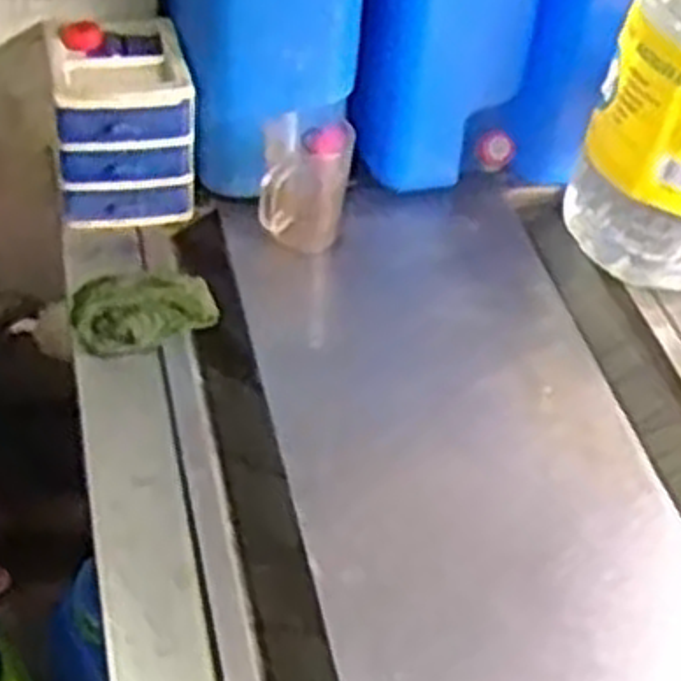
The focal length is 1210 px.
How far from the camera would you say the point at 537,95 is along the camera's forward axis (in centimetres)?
127.7

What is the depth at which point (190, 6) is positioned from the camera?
3.932 feet

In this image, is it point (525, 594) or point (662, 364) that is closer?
point (525, 594)

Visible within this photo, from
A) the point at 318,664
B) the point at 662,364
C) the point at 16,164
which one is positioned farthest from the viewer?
the point at 16,164

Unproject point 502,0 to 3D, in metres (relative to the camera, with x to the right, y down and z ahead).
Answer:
(0.161, -0.336, 1.213)

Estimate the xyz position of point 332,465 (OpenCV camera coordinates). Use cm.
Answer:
(-0.7, 11.0, 105.1)

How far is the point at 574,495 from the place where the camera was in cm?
101.8

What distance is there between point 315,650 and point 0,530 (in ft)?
2.428

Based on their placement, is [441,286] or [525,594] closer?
[525,594]

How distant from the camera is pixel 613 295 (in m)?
1.258

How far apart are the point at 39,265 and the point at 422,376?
619 millimetres

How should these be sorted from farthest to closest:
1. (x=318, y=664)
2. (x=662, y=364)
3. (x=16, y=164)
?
(x=16, y=164) > (x=662, y=364) > (x=318, y=664)

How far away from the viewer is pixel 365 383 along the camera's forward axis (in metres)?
1.146

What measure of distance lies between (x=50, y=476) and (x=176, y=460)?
58.4 centimetres

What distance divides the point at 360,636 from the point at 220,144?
1.835 ft

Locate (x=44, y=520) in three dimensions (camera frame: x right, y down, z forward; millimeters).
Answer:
(-382, 233, 1549)

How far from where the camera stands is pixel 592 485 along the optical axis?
102.9 cm

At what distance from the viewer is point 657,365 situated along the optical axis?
3.957ft

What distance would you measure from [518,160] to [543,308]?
0.194 metres

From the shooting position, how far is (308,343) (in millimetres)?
1196

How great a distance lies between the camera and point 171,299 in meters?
1.120

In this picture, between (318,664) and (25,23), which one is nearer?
(318,664)

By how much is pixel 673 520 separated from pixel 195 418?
420 millimetres
